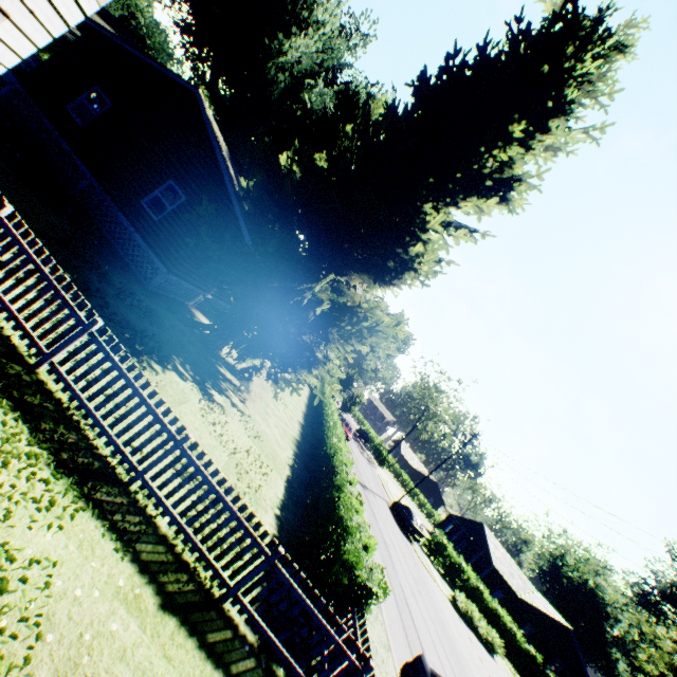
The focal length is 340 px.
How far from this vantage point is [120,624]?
160 inches

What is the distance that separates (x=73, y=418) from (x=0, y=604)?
2.97m

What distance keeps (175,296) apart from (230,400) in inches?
262

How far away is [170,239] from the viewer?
14.1 meters

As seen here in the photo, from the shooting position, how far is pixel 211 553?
5.77 metres

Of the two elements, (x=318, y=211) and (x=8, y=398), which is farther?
(x=318, y=211)

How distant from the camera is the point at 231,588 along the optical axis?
18.6ft

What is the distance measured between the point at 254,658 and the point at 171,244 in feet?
44.9

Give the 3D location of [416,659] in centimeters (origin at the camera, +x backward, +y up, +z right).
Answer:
(-874, -829, 201)

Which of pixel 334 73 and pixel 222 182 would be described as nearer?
pixel 222 182

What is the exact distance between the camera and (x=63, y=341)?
5.69m

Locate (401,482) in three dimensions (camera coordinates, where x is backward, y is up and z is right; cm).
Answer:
(-6975, -2975, 1297)

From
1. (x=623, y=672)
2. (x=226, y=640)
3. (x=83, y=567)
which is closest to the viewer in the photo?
(x=83, y=567)

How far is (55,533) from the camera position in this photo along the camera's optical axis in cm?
413

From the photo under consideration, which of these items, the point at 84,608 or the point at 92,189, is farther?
the point at 92,189

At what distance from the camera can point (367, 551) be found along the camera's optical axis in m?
8.81

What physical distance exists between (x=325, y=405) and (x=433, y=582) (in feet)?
49.7

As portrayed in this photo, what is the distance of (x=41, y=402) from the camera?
17.2 feet

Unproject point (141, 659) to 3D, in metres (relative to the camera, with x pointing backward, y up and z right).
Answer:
(-3.99, -3.79, -2.33)

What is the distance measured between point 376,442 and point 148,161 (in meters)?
61.7

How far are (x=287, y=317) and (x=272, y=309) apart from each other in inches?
25.3

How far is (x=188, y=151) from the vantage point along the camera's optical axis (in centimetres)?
1428

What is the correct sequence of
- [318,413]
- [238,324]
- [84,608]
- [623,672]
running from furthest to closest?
[623,672], [318,413], [238,324], [84,608]
